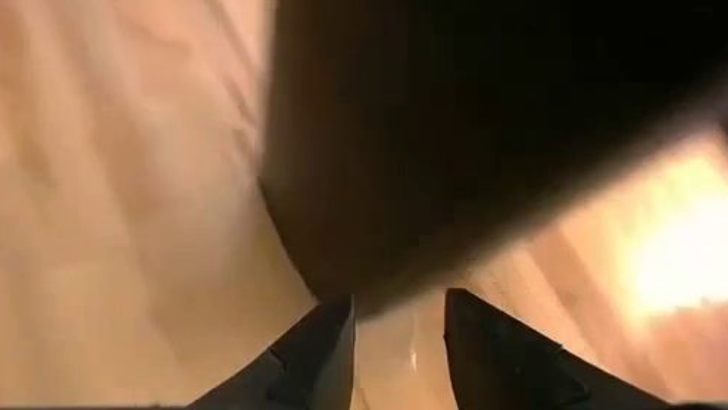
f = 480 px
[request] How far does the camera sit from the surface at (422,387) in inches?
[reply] The camera is 12.2 inches from the surface at (422,387).
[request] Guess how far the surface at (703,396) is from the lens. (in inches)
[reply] 14.6 inches from the camera.
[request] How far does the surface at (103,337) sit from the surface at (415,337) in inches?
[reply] ~7.7 inches
